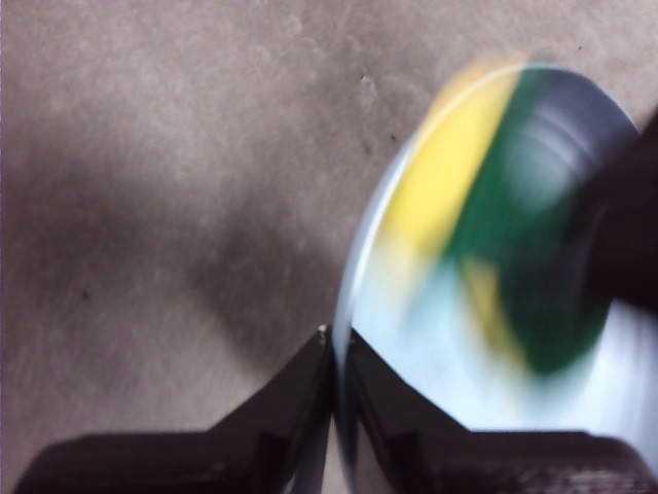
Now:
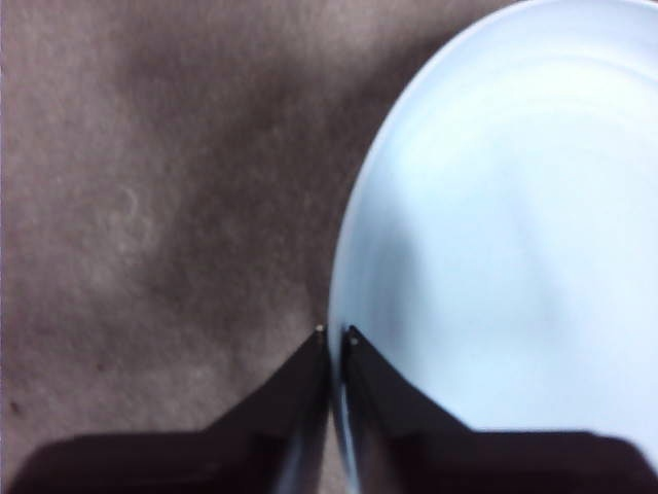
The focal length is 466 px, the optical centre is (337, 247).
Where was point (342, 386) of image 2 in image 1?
on the gripper
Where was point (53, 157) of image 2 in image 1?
out of view
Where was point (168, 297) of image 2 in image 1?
out of view
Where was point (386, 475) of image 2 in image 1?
on the gripper
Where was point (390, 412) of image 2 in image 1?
on the gripper
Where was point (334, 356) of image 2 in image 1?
on the gripper
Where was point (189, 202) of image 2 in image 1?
out of view
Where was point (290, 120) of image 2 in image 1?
out of view
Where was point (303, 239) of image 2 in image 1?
out of view
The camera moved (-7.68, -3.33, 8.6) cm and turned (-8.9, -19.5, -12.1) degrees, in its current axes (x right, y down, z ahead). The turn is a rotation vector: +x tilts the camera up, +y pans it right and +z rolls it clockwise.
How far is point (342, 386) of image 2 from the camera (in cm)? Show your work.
Same point in image 1: it moves with the camera, so can't triangulate
Depth: about 11.9 cm
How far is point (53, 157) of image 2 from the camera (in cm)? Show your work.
Same point in image 1: out of view, so can't triangulate
Depth: about 16.8 cm
